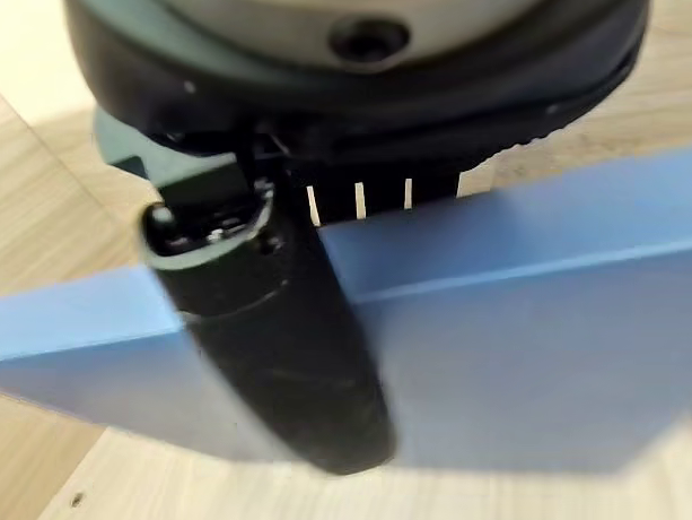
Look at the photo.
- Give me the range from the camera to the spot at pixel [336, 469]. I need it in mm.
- About 91 millimeters.
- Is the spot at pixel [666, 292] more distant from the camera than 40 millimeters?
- yes
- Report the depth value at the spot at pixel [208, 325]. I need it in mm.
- Close to 63 millimeters.
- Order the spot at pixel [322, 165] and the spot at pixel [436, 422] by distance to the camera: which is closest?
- The spot at pixel [322, 165] is closest.
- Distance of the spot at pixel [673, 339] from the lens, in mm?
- I'd estimate 79 millimeters.
